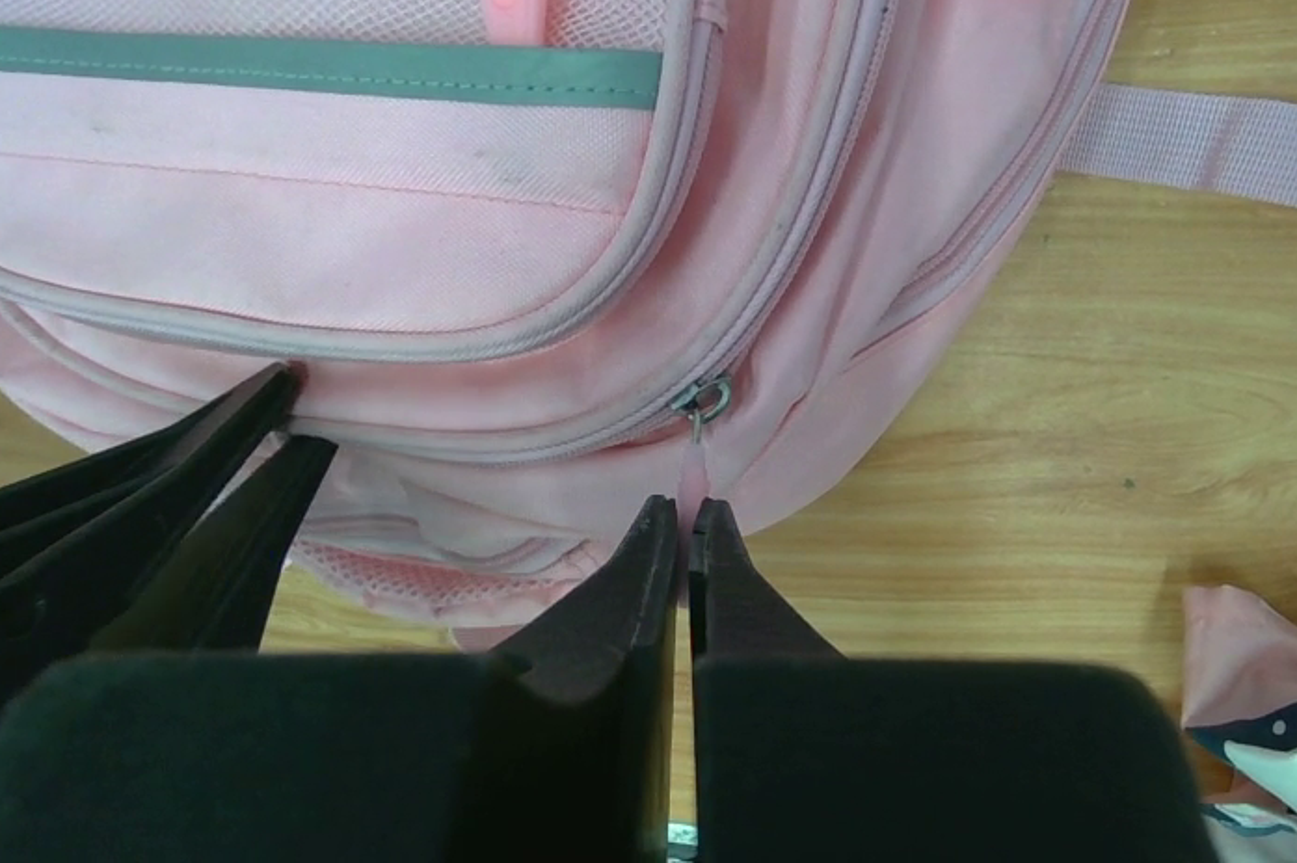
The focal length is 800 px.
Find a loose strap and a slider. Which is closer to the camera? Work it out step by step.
Loose strap: pixel (1264, 157), depth: about 22.4 cm
Slider: pixel (700, 402), depth: about 16.7 cm
Depths: 16.7 < 22.4
Answer: slider
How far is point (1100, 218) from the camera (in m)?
0.238
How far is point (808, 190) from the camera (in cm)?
14.2
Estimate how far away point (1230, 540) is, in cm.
25.1
